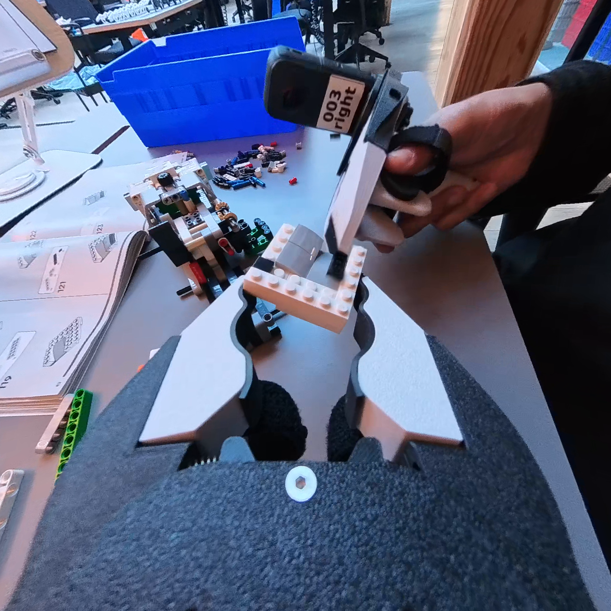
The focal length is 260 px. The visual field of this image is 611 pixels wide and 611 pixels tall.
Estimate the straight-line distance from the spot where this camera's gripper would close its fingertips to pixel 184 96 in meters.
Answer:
0.413

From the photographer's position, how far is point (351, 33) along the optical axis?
8.568ft

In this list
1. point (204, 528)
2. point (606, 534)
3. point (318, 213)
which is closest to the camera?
point (204, 528)

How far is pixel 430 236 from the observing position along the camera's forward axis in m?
0.252

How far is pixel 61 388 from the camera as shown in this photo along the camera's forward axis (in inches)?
7.57

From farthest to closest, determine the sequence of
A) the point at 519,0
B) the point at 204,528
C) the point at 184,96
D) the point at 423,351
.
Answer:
the point at 519,0, the point at 184,96, the point at 423,351, the point at 204,528

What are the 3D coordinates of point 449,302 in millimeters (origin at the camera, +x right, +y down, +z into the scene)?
(116, -2, 206)

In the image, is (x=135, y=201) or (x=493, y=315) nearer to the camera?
(x=493, y=315)

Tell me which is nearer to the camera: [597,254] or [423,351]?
[423,351]

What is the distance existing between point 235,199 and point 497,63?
0.718 meters

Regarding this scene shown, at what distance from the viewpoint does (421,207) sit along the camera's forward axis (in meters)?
0.156

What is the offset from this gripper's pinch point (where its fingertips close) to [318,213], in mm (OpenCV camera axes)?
(15, -90, 139)

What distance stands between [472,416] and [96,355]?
0.876 feet

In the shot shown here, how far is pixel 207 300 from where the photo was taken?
0.780ft

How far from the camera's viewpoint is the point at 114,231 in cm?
30.0

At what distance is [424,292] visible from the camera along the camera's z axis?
214 mm

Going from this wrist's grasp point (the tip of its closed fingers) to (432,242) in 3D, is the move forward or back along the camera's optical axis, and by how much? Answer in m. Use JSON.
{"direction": "forward", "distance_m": 0.093}

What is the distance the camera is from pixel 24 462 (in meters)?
0.174

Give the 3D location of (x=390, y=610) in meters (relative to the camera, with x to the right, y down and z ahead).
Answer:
(0.012, 0.044, 0.037)

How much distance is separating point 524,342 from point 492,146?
14.1 cm

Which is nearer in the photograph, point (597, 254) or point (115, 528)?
point (115, 528)

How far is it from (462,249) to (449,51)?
2.413 ft

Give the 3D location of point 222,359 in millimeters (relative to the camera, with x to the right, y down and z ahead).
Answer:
(-27, 17, 83)

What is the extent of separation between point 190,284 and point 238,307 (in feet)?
0.516

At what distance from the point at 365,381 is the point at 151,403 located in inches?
2.35

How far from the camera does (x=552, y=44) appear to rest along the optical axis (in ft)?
7.826

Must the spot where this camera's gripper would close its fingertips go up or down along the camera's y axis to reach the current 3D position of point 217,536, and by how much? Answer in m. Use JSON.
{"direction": "down", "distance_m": 0.053}
